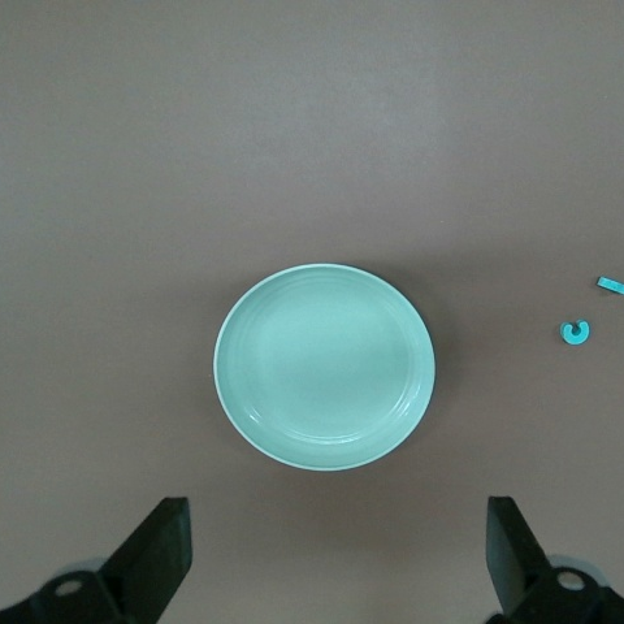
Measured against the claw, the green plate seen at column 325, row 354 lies left.
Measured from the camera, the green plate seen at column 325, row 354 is 0.472 m away.
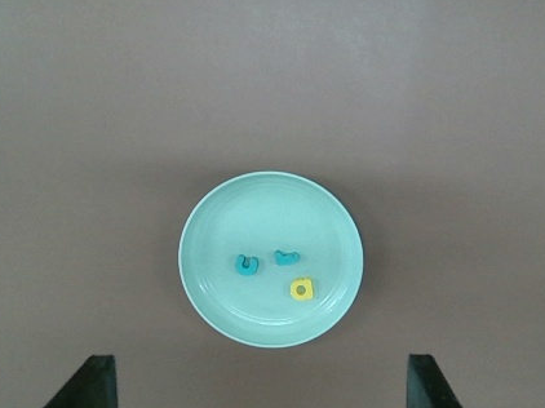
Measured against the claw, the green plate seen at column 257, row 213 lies left.
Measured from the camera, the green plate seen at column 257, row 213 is 0.550 m away.
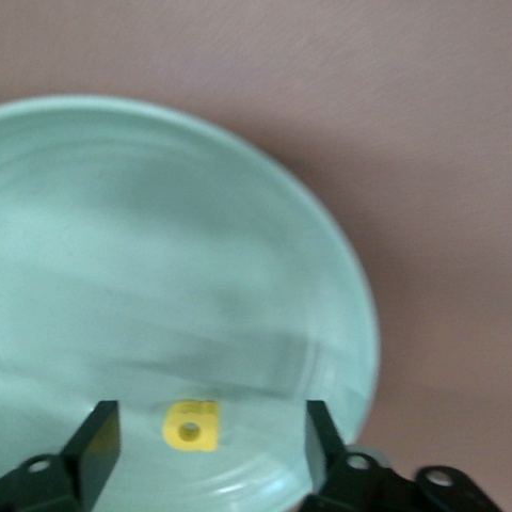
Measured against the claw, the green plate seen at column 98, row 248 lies left.
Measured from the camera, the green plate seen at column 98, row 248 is 0.161 m away.
